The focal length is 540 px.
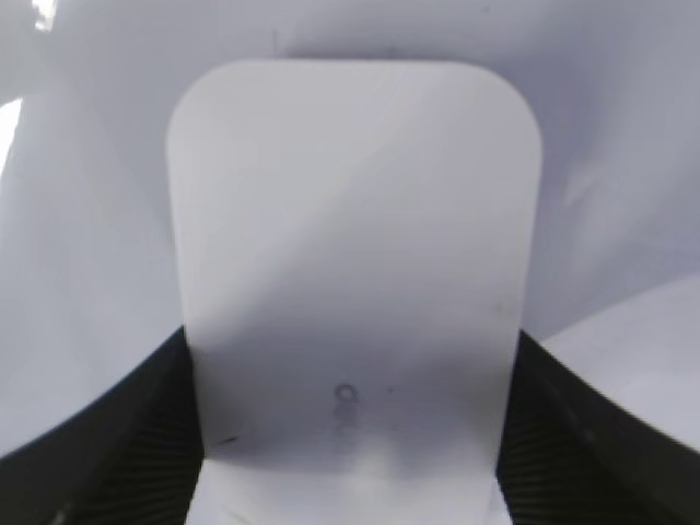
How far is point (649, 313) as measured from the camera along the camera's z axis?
124 millimetres

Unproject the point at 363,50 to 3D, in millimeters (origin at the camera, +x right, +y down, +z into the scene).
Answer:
(2, -38, 105)

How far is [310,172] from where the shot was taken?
8.7 cm

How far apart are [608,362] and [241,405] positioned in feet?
0.288

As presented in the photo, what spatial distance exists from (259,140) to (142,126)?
1.78 inches

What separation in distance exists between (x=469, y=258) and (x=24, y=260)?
0.114 metres

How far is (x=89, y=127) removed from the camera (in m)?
0.119

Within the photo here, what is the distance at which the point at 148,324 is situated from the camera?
5.65 inches

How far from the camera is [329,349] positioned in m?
0.099

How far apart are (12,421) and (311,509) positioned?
0.354 ft

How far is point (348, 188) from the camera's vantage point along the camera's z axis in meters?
0.088

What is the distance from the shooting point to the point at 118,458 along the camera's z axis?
0.240 ft

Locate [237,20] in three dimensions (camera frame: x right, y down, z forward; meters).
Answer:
(-0.022, -0.043, 0.105)

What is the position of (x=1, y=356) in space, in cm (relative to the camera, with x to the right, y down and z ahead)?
(-10.0, 3.2, 15.3)

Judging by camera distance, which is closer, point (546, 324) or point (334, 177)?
point (334, 177)

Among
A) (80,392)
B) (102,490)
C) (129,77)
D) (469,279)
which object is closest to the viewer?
(102,490)

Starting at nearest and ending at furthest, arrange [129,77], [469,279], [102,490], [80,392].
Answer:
[102,490]
[469,279]
[129,77]
[80,392]

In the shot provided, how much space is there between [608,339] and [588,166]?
4.4cm

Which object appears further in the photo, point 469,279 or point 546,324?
point 546,324

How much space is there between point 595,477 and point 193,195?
7.4cm

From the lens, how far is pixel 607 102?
104 millimetres

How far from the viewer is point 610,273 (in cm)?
12.1

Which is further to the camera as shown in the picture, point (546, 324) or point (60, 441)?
point (546, 324)
